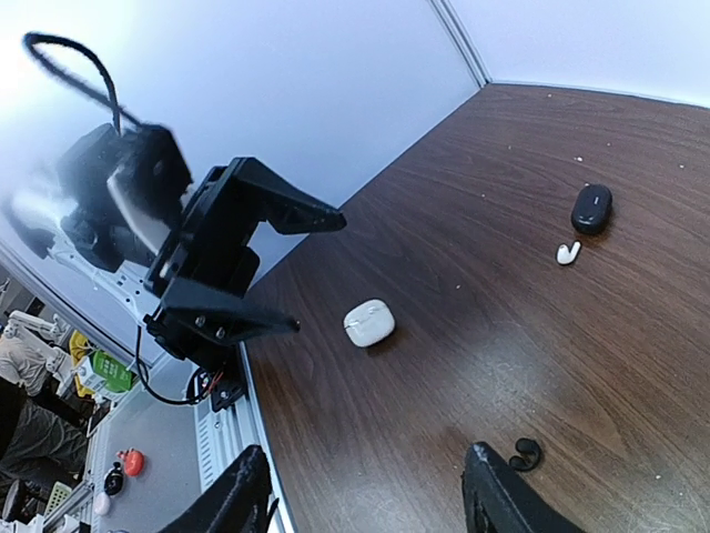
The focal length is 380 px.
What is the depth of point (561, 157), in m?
0.442
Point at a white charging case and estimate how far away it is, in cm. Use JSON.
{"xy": [368, 322], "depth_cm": 40.6}
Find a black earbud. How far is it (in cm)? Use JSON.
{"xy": [528, 449], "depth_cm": 24.3}
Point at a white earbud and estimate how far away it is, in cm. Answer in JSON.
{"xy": [566, 255], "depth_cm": 33.6}
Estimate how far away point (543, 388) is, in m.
0.274
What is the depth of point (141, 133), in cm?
16.1
